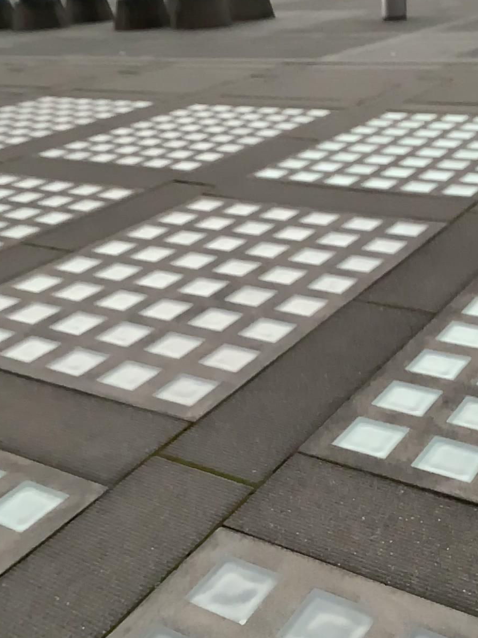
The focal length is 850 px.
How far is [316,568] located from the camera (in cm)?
216

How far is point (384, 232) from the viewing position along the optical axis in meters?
4.45

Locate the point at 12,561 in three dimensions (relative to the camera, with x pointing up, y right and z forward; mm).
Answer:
(-634, -593, 2308)

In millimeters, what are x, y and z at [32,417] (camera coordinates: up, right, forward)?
(-338, -714, 3026)

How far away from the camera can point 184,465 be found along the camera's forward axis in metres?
2.66

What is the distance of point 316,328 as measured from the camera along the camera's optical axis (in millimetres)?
3466

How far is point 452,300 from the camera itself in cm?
357

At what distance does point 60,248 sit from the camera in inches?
184

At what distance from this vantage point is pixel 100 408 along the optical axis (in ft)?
9.95

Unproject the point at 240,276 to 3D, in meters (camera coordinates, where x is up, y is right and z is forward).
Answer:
(0.20, 0.01, 4.09)

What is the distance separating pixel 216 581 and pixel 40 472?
2.60 ft

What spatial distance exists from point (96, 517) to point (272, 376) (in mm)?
921

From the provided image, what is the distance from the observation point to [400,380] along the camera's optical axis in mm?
3009

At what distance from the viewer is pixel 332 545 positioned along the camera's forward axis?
2230 millimetres
